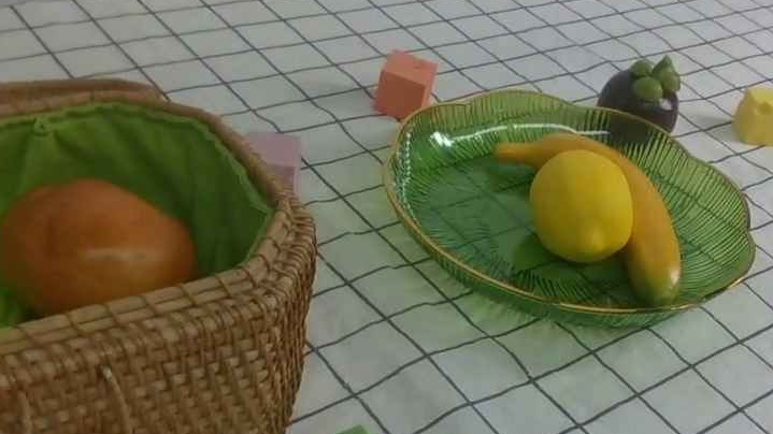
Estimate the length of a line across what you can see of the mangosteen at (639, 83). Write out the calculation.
Actual span ~ 5.1 cm
Edges: (615, 74), (677, 98)
Span in pixels = sqrt((677 - 615)**2 + (98 - 74)**2) = 66 px
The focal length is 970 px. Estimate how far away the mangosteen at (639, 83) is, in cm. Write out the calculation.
Distance = focal length * actual span / span in pixels = 970 * 5.1 / 66 = 75.0 cm
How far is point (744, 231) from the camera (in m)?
0.67
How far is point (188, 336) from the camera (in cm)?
37.1
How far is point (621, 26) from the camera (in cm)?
100.2
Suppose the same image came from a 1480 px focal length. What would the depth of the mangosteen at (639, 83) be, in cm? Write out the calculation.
Distance = focal length * actual span / span in pixels = 1480 * 5.1 / 66 = 114.4 cm
